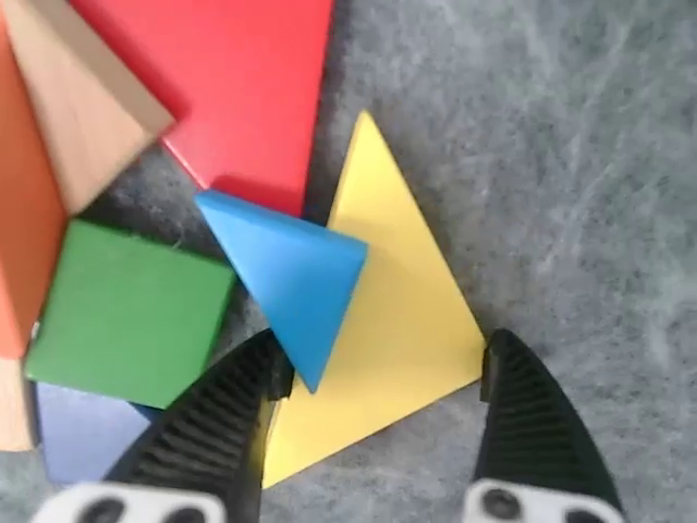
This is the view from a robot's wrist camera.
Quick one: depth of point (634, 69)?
~99 mm.
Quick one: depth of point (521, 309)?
~119 mm.
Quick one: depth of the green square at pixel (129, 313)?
~110 mm.
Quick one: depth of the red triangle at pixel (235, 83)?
~96 mm.
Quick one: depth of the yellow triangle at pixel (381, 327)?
~113 mm.
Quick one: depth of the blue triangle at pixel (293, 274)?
~100 mm.
